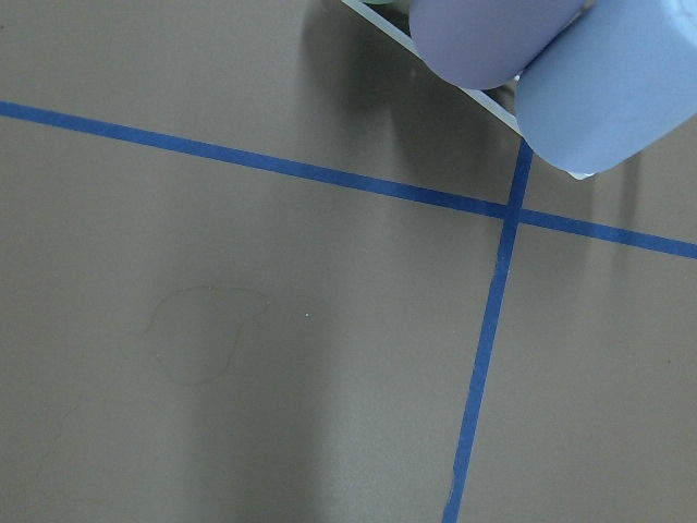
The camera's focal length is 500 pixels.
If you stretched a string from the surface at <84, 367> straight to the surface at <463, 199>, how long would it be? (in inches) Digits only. 11.2
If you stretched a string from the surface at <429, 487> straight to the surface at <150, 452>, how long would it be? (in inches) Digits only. 7.6
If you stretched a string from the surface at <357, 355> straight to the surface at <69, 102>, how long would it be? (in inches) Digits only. 10.4
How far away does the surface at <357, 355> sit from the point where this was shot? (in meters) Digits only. 0.345
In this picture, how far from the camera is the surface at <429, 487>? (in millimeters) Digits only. 344
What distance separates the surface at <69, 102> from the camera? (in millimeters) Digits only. 345
